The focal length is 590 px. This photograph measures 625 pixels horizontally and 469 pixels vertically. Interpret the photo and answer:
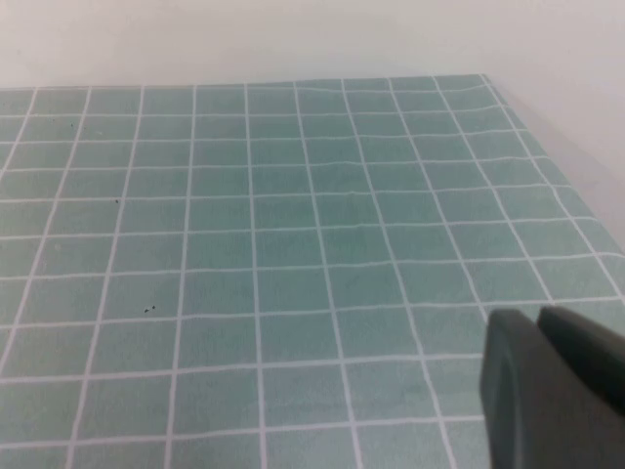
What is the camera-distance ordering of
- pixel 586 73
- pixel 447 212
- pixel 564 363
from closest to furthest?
1. pixel 564 363
2. pixel 447 212
3. pixel 586 73

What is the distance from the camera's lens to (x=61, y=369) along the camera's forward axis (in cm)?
32.3

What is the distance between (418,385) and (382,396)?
22mm

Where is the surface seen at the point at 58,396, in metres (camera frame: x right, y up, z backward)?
(-0.128, -0.081, -0.310)

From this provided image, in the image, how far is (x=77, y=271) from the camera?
0.38 metres

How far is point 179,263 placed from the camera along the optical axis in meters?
0.39

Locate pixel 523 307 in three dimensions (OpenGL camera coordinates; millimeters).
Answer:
(136, -41, -369)

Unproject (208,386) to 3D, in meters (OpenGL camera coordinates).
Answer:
(-0.051, -0.078, -0.317)

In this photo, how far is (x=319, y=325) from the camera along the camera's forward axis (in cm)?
35.1

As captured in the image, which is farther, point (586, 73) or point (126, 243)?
point (586, 73)

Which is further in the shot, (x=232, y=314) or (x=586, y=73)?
(x=586, y=73)

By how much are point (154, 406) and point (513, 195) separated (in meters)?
0.31

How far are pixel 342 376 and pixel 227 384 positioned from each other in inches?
2.48

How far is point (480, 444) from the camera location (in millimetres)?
298

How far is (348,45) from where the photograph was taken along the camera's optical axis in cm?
56.1

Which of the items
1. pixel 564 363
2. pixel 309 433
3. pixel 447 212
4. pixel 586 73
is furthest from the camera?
pixel 586 73

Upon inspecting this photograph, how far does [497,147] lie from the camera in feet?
1.67

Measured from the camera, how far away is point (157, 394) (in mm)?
313

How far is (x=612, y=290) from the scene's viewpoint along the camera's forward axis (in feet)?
1.27

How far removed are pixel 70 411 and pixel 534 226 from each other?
0.33 m

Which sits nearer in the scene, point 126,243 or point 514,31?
point 126,243

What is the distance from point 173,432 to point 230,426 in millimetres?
29

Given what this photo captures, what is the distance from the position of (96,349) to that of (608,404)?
11.80 inches
